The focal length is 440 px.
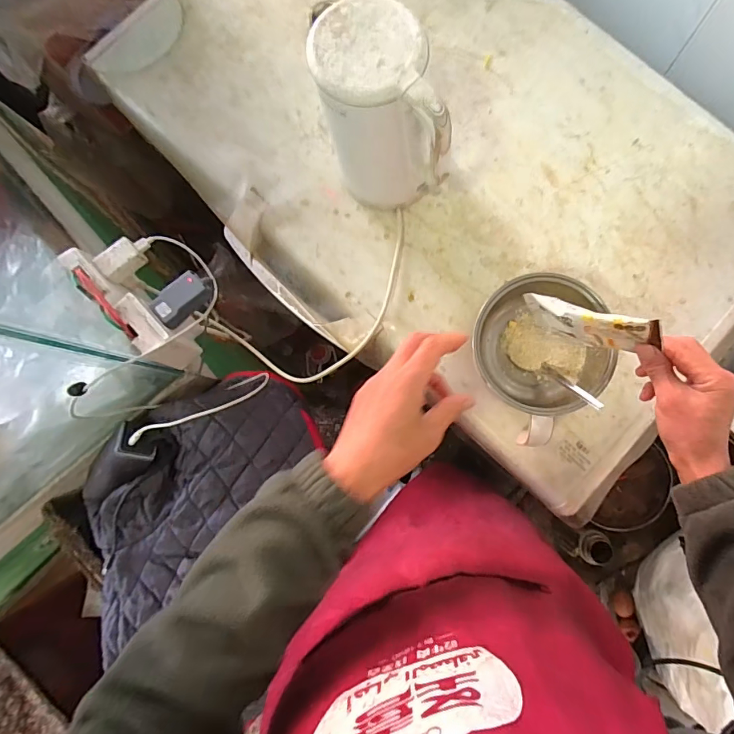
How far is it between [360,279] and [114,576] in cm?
52.4

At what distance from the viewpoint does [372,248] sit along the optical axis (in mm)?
691

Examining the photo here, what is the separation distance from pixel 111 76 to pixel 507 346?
82.4 centimetres

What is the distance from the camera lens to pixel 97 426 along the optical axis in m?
0.666

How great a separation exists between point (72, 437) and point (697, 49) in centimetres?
119.3

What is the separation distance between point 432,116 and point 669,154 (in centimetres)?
46.2

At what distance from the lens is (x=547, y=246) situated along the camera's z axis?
25.54 inches

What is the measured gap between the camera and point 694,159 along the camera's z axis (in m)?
0.625

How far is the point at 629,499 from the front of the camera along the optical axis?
0.835 metres

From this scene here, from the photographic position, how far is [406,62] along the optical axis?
46.2 cm

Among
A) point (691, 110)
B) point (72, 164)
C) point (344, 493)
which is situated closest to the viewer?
point (344, 493)

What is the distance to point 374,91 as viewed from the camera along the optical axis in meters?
0.463

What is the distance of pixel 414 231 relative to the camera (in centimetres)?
67.9

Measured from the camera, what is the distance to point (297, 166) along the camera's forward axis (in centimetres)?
73.0

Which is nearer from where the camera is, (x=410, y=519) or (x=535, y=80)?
(x=410, y=519)

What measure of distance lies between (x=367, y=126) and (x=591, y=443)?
1.735ft

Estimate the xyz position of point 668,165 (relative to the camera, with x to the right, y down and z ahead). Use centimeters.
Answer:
(49.0, -32.8, 63.2)

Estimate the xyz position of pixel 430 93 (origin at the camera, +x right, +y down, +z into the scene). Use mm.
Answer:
(71, -293, 452)

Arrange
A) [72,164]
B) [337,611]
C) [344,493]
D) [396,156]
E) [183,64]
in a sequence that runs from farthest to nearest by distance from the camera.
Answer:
1. [72,164]
2. [183,64]
3. [396,156]
4. [337,611]
5. [344,493]

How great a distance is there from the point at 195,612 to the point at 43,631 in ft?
2.710

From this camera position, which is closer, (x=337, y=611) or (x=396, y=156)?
(x=337, y=611)

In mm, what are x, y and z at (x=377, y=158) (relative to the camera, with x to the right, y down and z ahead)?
(20, -282, 584)

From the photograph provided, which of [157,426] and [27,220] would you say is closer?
[157,426]
